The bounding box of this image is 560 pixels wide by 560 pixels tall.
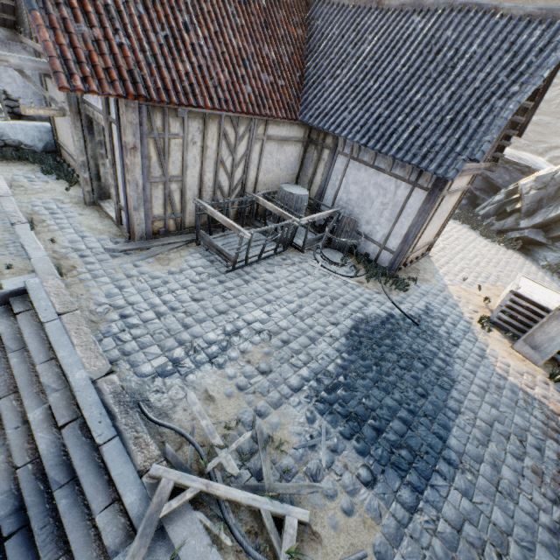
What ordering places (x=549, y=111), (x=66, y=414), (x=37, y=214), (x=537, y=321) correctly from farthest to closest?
(x=549, y=111) → (x=537, y=321) → (x=37, y=214) → (x=66, y=414)

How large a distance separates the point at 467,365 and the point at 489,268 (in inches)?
245

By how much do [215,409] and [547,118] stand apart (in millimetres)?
66764

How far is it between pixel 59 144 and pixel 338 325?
380 inches

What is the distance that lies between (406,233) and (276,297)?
13.0 ft

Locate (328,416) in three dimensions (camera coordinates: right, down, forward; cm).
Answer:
(73, 203, 418)

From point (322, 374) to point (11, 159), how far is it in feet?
34.9

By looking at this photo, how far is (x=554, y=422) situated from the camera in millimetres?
5102

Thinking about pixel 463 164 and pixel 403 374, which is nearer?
pixel 403 374

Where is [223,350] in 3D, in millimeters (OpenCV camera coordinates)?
(-944, 1178, 4684)

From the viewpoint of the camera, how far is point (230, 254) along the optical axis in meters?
6.31

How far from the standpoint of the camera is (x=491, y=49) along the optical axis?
19.7 ft

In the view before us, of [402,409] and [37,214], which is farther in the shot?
[37,214]

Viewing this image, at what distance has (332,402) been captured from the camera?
173 inches

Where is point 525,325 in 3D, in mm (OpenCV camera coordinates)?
(6174, 1155, 7043)

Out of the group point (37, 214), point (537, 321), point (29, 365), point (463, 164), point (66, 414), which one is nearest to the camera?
point (66, 414)

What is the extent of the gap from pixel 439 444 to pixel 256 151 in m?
7.31

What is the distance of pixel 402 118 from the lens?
6336 millimetres

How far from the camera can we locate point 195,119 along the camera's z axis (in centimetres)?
580

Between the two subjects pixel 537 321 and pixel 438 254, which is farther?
pixel 438 254

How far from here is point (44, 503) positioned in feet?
10.3

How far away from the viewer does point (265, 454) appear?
352 centimetres

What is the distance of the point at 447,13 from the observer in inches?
260
